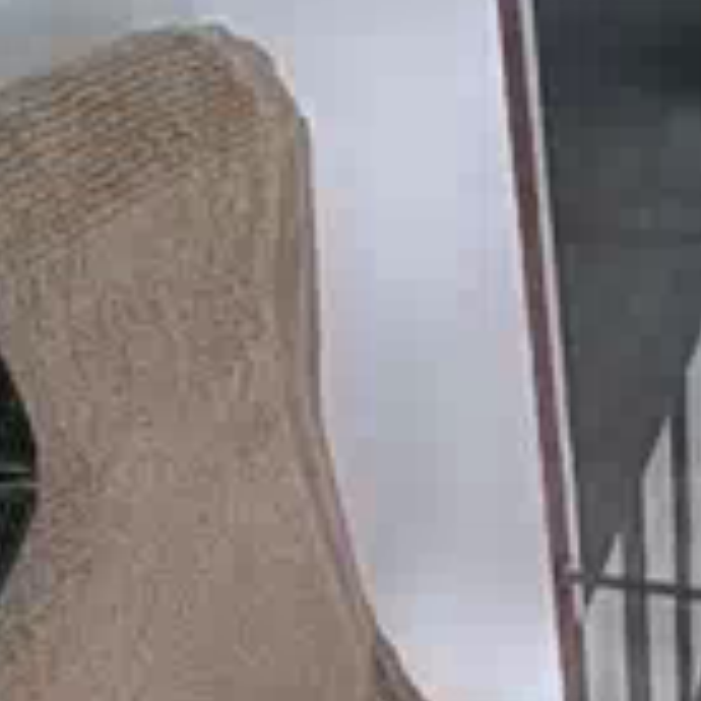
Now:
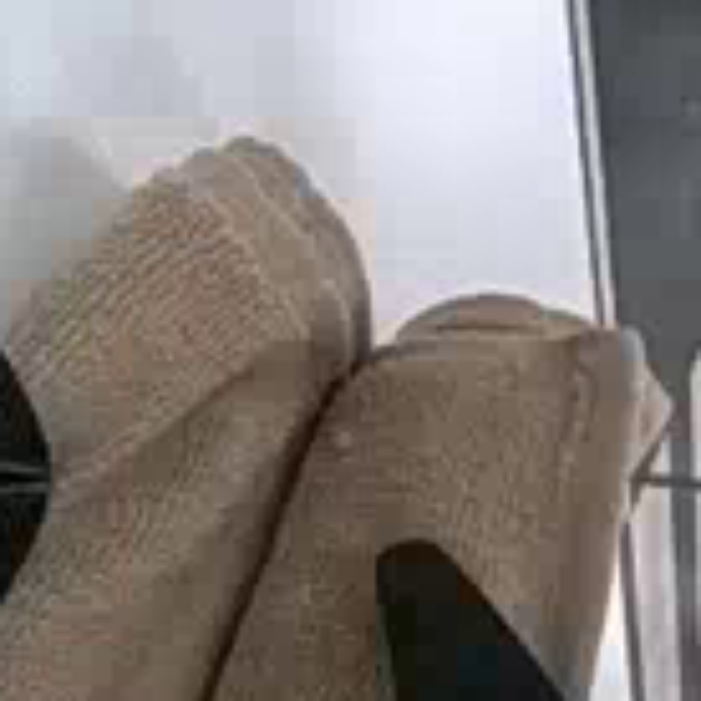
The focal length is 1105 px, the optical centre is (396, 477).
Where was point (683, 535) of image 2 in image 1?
[636, 637]
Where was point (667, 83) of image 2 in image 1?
[620, 194]
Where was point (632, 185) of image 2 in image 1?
[585, 291]
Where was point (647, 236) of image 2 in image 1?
[600, 340]
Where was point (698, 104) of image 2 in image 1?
[650, 214]
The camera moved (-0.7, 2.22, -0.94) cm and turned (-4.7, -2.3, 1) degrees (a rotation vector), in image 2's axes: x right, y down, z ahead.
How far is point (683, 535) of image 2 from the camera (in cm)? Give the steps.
Match in image 1: (636, 637)
Lens distortion: small
Without the rotation = (636, 637) rotated by (4.7, 2.3, -1) degrees = (683, 542)
Parallax in y = 542 − 535 = 7 px, too small to triangulate
Depth ≈ 420.4 cm
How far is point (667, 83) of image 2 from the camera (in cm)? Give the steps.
Match in image 1: (620, 194)
Lens distortion: small
Without the rotation = (620, 194) rotated by (4.7, 2.3, -1) degrees = (667, 88)
Parallax in y = 88 − 83 = 5 px, too small to triangulate
Depth ≈ 348.3 cm
